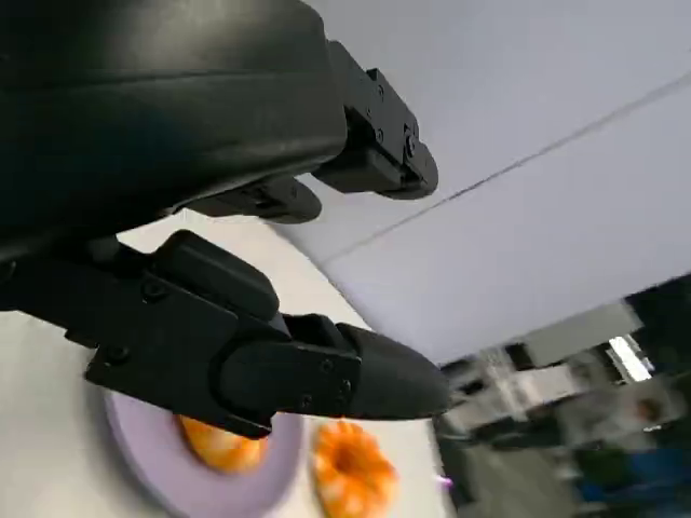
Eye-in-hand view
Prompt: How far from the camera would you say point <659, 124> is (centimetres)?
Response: Approx. 54.5 centimetres.

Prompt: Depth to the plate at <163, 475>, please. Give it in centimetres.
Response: Approx. 26.3 centimetres.

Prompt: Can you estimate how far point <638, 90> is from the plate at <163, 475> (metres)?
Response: Approx. 0.641 metres.

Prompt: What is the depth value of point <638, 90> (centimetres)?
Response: Approx. 52.1 centimetres.

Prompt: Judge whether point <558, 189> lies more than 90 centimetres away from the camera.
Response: No.

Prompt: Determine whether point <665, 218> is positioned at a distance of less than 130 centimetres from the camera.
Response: Yes.

